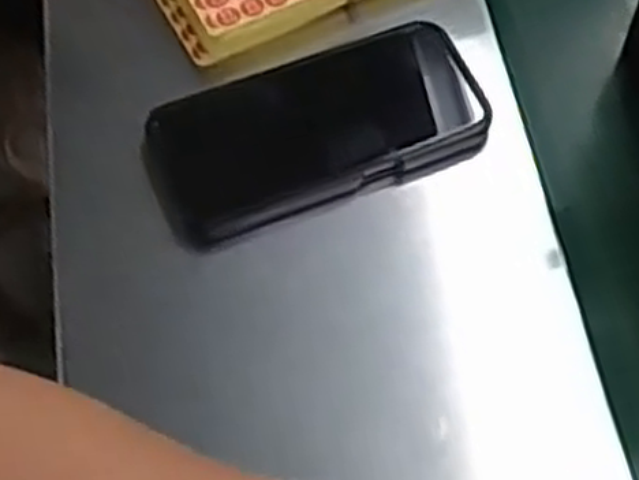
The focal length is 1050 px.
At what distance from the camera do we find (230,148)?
532 mm

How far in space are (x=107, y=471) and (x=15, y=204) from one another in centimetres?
75.1

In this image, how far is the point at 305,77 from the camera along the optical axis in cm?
55.3

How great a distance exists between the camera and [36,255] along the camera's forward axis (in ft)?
4.026

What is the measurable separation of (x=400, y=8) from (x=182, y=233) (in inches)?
7.57

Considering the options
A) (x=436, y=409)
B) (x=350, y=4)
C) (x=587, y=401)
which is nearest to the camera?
(x=436, y=409)

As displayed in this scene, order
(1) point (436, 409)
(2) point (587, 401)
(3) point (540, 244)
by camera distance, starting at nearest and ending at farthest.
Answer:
(1) point (436, 409), (3) point (540, 244), (2) point (587, 401)

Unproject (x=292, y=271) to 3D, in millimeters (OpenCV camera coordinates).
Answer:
(-13, 15, 513)

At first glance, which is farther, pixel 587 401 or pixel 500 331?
pixel 587 401

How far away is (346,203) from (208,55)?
115 mm

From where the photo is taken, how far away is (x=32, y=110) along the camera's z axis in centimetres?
122.5

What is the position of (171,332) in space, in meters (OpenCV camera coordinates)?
(-0.070, 0.044, 0.510)

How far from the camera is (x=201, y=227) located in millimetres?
527

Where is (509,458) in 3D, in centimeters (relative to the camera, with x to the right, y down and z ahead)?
(14.6, 16.7, 79.9)

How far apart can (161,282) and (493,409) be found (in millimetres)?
346

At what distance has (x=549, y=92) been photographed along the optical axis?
3.607 feet

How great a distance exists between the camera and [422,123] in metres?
0.529

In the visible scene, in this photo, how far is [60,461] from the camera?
412 millimetres

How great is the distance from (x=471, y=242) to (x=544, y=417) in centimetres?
21.3

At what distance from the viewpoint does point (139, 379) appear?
19.70 inches

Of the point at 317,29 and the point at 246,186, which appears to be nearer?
the point at 246,186

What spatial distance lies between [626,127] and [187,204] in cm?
26.6

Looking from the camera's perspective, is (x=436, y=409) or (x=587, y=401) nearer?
(x=436, y=409)
